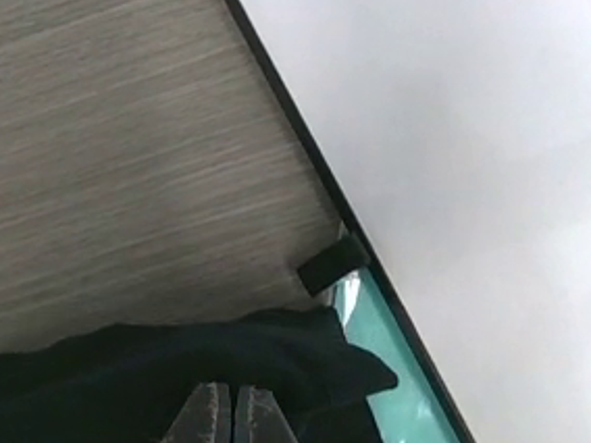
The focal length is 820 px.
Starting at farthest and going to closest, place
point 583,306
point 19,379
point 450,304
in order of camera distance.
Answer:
point 19,379, point 450,304, point 583,306

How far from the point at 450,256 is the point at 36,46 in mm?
192

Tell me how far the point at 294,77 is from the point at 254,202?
5.6cm

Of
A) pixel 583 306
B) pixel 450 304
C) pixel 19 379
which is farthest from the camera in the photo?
pixel 19 379

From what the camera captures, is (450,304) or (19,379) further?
(19,379)

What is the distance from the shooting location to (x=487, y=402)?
0.290m

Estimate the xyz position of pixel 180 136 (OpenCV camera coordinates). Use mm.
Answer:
(-48, -34, 338)

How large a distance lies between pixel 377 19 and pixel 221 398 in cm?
18.2

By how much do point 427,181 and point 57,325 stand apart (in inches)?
6.48

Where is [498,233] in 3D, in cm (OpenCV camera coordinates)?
(6.6, 0.5, 27.2)

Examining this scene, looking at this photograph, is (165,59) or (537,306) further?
(165,59)

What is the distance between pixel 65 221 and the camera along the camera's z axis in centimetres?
33.8

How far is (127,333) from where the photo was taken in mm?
329

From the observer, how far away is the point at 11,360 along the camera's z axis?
0.330 m

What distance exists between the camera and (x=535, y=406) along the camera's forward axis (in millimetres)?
279

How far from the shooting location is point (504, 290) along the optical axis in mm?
275

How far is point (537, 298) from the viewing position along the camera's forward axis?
26.9cm

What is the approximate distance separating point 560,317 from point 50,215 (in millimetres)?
205

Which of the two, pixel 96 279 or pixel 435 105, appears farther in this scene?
pixel 96 279

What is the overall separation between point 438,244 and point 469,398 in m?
0.058

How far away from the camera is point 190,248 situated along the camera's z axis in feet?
1.100

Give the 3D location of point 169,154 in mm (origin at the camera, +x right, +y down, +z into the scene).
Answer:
(-52, -27, 338)

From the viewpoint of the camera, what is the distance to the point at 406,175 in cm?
28.8
